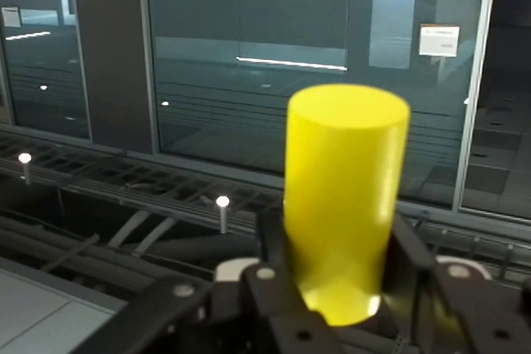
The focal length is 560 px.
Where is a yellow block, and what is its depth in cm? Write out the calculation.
Location: (348, 165)
Edge pixels: (283, 200), (394, 210)
Size in the image = √((394 - 283)² + (210 - 200)²) = 111 px
Physical size ≈ 2.8 cm
Distance from the camera = focal length · physical size / size in the image = 560 · 2.8 / 111 = 14.1 cm
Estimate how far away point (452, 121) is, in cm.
351.4
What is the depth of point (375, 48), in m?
3.487
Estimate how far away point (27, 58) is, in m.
4.503
